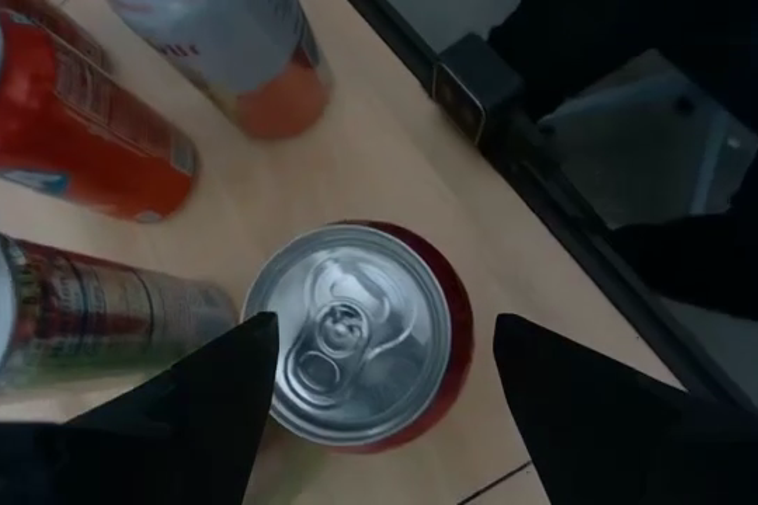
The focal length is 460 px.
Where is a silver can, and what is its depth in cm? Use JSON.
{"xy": [27, 314], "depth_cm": 12.6}
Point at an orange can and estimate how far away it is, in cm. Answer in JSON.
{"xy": [17, 110], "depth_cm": 16.3}
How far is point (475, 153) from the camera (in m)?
0.28
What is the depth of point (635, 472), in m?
0.06
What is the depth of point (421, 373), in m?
0.11
